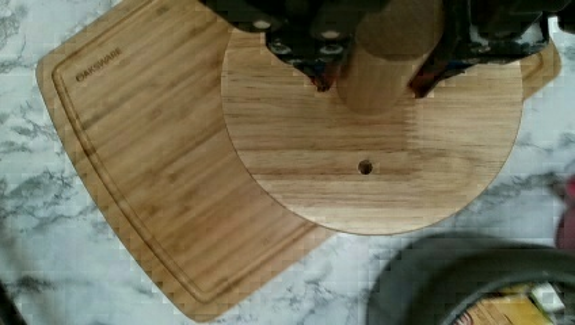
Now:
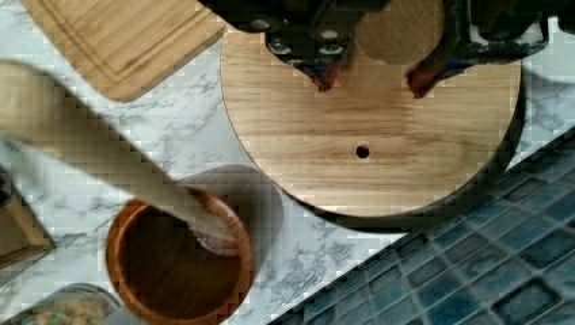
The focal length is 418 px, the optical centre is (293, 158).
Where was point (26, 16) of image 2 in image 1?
[105, 228]
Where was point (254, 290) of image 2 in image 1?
out of view
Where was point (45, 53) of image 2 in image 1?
[123, 266]
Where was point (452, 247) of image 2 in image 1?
out of view
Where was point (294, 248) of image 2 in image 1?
out of view
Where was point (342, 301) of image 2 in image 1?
out of view
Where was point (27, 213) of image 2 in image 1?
out of view
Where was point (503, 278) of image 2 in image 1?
out of view
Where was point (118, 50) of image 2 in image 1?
[207, 271]
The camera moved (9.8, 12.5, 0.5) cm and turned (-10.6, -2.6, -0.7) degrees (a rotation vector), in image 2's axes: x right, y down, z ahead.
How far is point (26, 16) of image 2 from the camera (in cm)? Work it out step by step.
In image 1: (105, 228)
Lens distortion: small
With the camera's turn undone = (105, 228) rotated by (10.6, 2.6, 0.7) degrees = (129, 147)
Disparity in y = 147 - 16 = 131 px
Pixels from centre = 147 - 158 = -11 px
Depth = (focal length · move down - pixels from centre · move ahead) / disparity = (418 · 12.5 - (-11) · 0.5) / 131 = (5225 - (-5.5)) / 131 = 5230.5 / 131 = 39.9 cm
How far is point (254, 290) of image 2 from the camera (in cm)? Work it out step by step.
In image 1: out of view, so can't triangulate
Depth ≈ 40.0 cm
